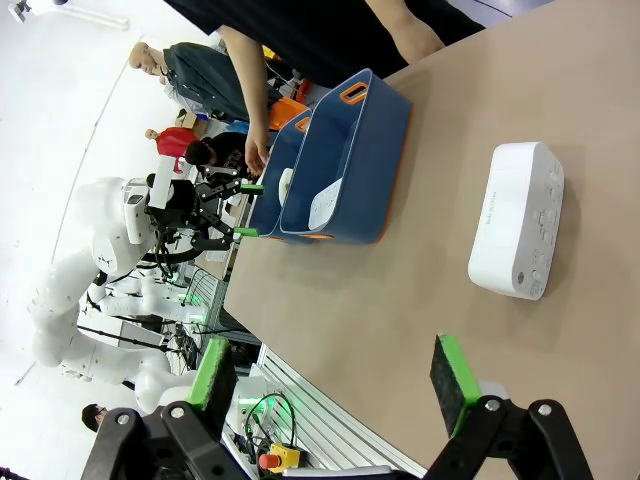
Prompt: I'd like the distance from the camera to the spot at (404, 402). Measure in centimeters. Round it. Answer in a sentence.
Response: The spot at (404, 402) has a depth from the camera of 40 cm.

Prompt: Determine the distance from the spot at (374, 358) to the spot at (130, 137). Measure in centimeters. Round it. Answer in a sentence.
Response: The spot at (374, 358) and the spot at (130, 137) sit about 485 cm from each other.

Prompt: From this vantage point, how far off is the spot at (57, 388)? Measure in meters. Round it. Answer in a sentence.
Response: Relative to the camera, the spot at (57, 388) sits at a depth of 3.17 m.

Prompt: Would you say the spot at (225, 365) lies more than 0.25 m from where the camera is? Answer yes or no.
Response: no

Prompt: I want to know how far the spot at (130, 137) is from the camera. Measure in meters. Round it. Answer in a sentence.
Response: Along the camera's viewing axis, the spot at (130, 137) is 4.23 m out.

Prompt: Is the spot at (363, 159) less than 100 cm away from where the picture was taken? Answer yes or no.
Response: yes

